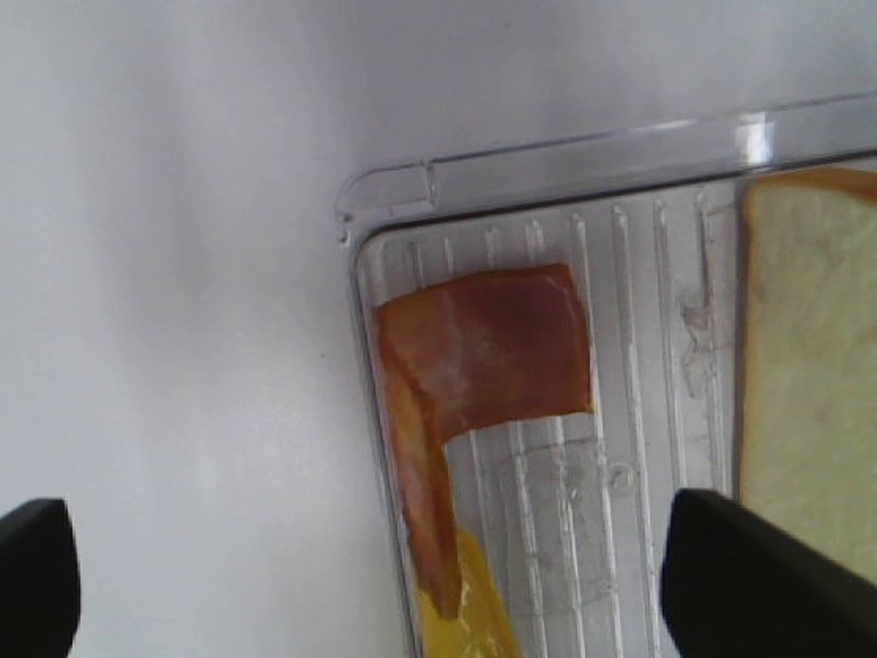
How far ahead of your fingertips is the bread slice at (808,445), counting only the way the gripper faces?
2.6 inches along the approach axis.
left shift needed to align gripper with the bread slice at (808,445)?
no
